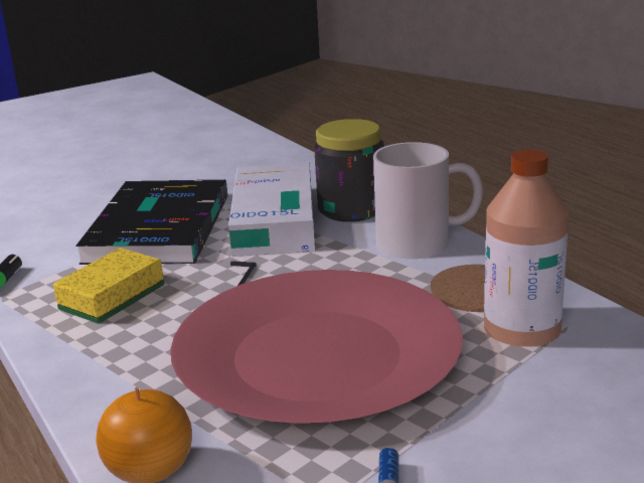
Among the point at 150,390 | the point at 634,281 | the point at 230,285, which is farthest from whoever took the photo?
the point at 634,281

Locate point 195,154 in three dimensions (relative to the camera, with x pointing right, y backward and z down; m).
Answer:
(-0.182, -1.320, -0.126)

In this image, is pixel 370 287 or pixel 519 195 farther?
pixel 370 287

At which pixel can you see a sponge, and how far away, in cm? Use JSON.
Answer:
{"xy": [109, 285], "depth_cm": 89.1}

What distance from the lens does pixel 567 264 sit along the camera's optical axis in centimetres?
276.0

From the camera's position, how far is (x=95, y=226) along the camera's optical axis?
3.419 feet

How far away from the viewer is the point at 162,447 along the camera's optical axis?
0.64 metres

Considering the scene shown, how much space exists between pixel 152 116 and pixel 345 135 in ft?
1.85

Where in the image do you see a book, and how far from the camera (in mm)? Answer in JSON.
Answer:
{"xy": [156, 220], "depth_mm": 1048}

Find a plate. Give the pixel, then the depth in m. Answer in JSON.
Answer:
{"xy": [316, 346], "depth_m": 0.819}

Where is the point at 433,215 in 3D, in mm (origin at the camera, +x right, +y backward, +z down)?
(116, -961, -27)

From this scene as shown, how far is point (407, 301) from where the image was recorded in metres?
0.86

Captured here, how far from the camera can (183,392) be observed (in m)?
0.77

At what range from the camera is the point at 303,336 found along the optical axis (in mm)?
836

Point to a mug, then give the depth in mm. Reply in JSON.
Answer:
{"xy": [417, 199], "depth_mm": 948}

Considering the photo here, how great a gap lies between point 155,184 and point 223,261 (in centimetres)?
21.0

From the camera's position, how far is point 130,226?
1.04 meters

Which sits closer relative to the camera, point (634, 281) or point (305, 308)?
point (305, 308)

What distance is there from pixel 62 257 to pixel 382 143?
38.7cm

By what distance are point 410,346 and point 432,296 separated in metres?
0.07

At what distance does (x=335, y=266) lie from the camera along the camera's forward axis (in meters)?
0.97
